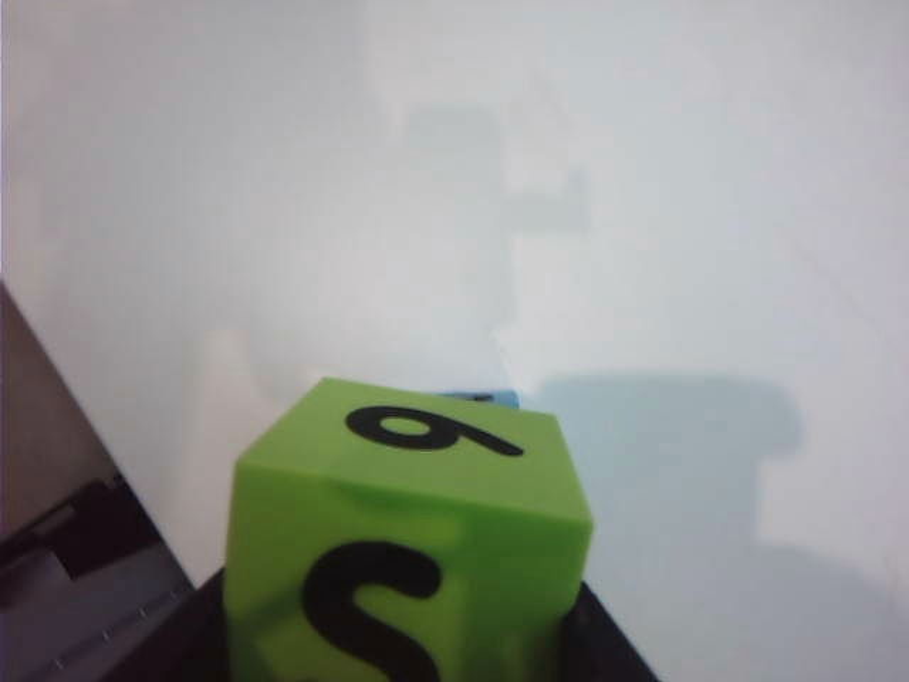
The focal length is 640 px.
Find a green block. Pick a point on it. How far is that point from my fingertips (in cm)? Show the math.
Where the fingertips would meet: at (402, 590), depth: about 9.6 cm
Green block: at (408, 540), depth: about 9.5 cm
Forward = object depth - fingertip depth = 9.5 - 9.6 = -0.1 cm
Right of the fingertips: about 0.1 cm
Down from the fingertips: about -0.7 cm
Straight-line distance = sqrt(forward^2 + right^2 + down^2) = sqrt((-0.1)^2 + 0.1^2 + (-0.7)^2) = 0.7 cm
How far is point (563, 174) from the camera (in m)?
0.228
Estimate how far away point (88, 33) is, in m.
0.239
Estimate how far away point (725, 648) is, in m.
0.224
